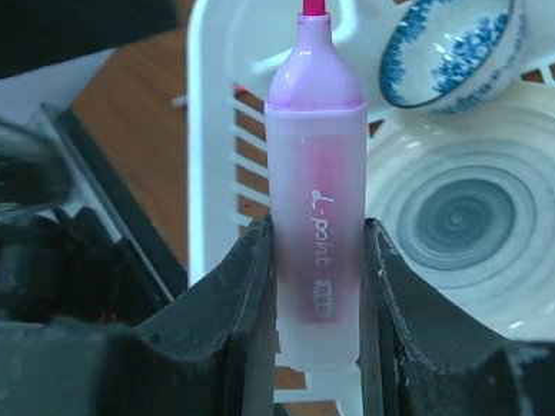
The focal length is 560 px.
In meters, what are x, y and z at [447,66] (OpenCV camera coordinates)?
(0.131, -0.110, 0.420)

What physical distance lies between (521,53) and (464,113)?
6.2cm

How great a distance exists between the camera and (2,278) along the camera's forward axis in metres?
0.467

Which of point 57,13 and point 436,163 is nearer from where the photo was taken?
point 57,13

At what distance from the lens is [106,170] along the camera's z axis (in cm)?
66.0

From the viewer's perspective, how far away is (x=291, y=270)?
109mm

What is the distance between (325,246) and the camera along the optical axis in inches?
5.32

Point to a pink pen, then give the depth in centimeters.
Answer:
(316, 172), 12.5 centimeters

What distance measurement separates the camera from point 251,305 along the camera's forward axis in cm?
9.2

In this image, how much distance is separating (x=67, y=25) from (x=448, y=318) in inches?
5.36

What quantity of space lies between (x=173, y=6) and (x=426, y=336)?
0.118 meters

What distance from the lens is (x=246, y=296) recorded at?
0.314ft

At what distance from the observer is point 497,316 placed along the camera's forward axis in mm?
296

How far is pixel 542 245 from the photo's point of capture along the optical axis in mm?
317

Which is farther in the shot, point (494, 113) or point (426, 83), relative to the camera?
point (426, 83)

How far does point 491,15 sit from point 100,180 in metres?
0.460

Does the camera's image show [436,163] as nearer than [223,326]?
No

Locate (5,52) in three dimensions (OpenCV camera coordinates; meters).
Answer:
(-0.082, -0.047, 0.173)
